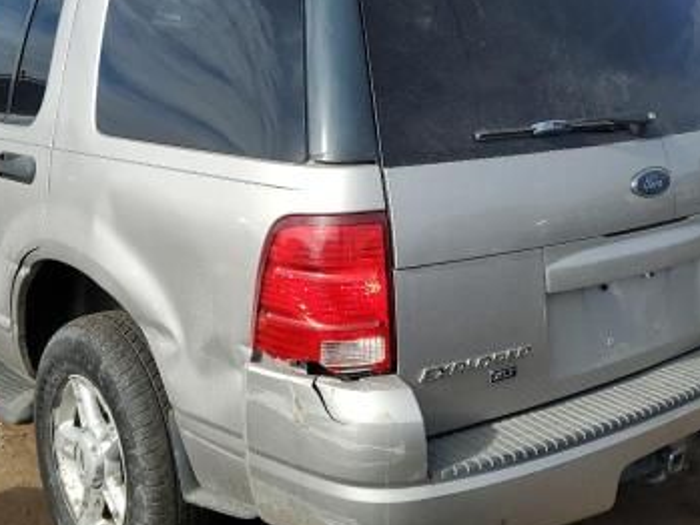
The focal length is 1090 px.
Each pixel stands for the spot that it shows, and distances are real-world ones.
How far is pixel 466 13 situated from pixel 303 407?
1.06m

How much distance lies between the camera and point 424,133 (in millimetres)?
2523

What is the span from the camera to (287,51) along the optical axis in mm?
2537

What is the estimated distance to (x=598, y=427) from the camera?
272 centimetres

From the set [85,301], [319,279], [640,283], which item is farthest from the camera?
[85,301]

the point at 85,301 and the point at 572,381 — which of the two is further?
the point at 85,301

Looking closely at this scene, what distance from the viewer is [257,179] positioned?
2.51 metres

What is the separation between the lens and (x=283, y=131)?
8.22 feet

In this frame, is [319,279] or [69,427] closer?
[319,279]

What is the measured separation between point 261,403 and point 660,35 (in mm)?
1608

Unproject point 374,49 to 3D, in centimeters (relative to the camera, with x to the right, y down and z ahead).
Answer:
(6, -50, 252)

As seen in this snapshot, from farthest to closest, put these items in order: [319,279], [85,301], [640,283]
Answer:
[85,301]
[640,283]
[319,279]

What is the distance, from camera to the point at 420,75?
258 cm

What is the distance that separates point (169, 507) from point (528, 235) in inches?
47.9

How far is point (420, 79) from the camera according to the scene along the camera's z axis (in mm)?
2574

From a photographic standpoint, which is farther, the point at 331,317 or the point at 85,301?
the point at 85,301

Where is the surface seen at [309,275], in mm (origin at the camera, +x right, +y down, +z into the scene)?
(-90, 28, 2426)

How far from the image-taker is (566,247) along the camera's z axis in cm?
269

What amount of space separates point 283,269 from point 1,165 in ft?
4.72

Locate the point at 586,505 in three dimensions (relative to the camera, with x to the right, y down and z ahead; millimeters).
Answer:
(574, 591, 2721)

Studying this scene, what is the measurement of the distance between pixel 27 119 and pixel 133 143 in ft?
2.19

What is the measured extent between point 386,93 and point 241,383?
761 mm

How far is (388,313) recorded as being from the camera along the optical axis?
2.44m
